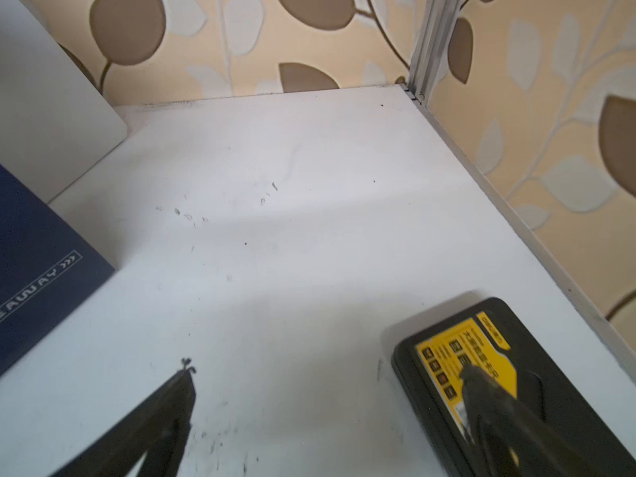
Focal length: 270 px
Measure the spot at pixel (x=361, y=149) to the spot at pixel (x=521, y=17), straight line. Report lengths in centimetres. Around 21.3 centimetres.
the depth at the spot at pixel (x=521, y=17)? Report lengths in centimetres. Around 28.3 centimetres.
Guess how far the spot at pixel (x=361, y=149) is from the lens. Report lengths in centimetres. Around 34.3 centimetres.
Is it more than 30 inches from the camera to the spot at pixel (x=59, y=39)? No.
